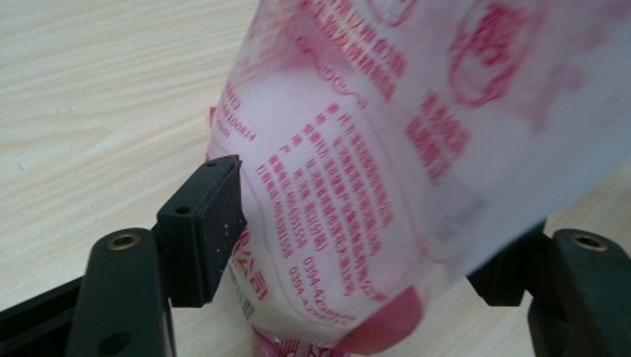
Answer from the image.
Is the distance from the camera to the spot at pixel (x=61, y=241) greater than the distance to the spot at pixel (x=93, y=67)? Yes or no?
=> no
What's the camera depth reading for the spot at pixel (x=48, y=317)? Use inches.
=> I'd say 2.4 inches.
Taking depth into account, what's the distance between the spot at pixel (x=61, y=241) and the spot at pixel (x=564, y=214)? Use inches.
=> ~10.5 inches
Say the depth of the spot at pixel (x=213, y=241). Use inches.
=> Approximately 3.1 inches.
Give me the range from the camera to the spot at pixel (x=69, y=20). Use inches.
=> Estimated at 8.9 inches.
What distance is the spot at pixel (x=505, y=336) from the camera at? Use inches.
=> Looks like 5.7 inches.
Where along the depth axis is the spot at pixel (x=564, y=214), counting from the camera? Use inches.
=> The depth is 7.7 inches.
